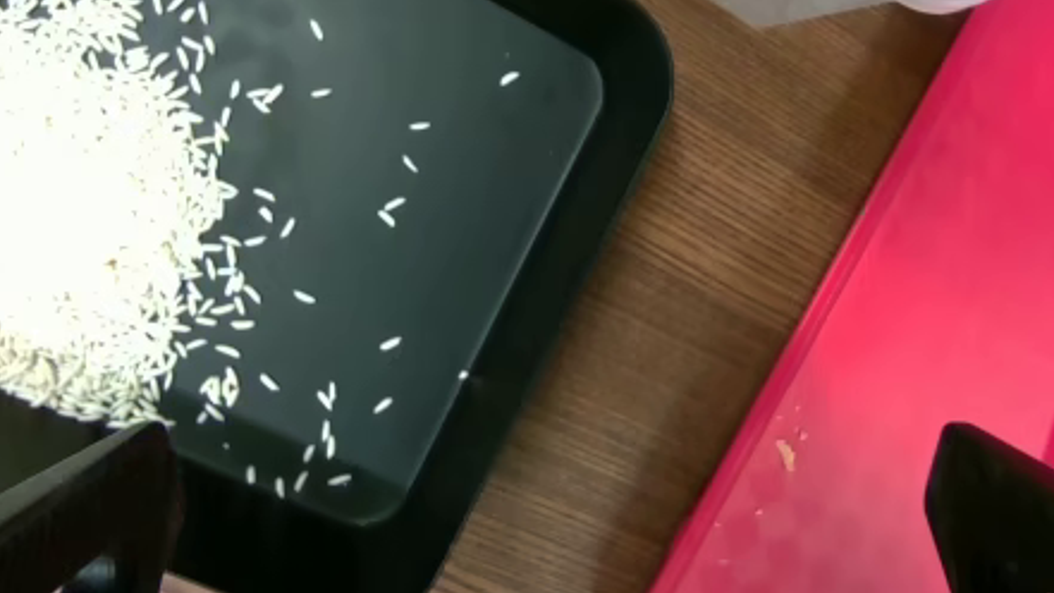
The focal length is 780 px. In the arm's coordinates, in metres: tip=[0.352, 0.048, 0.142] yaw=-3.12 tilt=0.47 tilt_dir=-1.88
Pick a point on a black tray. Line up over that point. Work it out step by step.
Black tray: pixel (460, 283)
Going straight down, the gripper lands at: (477, 289)
Gap right in the picture ≈ -0.006 m
Gap up in the picture ≈ 0.001 m
Picture right, in the arm's axes = (cos(yaw), sin(yaw)) = (cos(-3.12), sin(-3.12)) = (-1.000, -0.022)
Picture up, in the arm's axes = (-sin(yaw), cos(yaw)) = (0.022, -1.000)
Move = gap right × picture right + gap up × picture up = -0.006 × (-1.000, -0.022) + 0.001 × (0.022, -1.000) = (0.006, -0.001) m
New position = tip + move = (0.352, 0.048) + (0.006, -0.001) = (0.358, 0.047) m
Distance to move = √(0.006² + (-0.001)²) = 0.006 m
Already lined up (within 0.02 m)? 0.006 < 0.02, so yes
